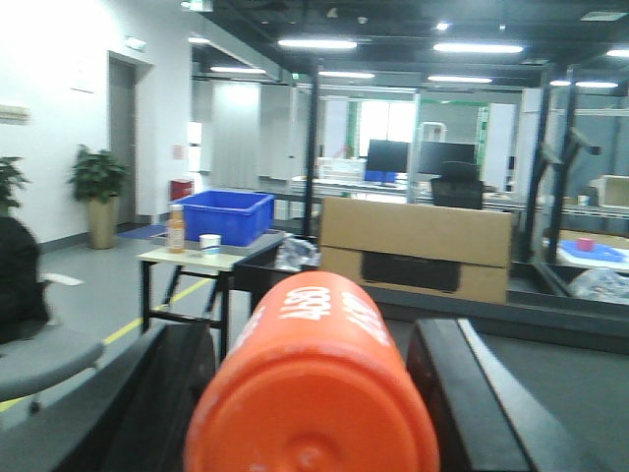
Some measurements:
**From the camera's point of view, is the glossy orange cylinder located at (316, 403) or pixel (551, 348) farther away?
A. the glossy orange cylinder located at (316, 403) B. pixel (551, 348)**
B

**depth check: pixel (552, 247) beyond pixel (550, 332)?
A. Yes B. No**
A

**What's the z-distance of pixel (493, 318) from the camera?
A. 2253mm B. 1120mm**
B

